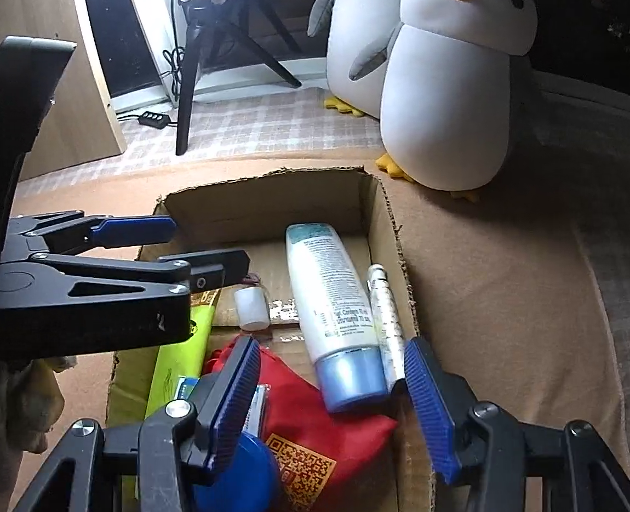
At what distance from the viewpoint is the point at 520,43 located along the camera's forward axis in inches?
6.50

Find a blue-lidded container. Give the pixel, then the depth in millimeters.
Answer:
(236,480), 121 millimeters

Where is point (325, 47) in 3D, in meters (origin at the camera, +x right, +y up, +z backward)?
(0.012, 0.314, -0.441)

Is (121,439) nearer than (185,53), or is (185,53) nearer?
(121,439)

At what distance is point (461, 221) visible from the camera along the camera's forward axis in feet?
0.895

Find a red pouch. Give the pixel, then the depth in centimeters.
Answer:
(324, 436), 15.4 centimeters

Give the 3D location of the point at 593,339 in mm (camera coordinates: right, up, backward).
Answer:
(218, -66, -194)

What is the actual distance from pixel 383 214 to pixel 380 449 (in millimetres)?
144

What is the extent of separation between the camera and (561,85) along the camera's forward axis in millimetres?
390

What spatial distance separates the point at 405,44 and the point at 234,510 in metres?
0.299

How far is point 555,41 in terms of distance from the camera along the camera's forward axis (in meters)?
0.390

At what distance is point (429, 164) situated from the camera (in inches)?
10.21

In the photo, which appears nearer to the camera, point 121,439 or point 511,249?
point 121,439

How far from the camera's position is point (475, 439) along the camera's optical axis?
0.225 feet

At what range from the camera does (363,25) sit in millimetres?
272

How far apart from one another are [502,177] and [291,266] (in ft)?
0.750

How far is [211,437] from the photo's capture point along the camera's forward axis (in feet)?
0.238

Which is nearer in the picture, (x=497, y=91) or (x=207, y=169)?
(x=497, y=91)

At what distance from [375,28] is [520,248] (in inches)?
9.48
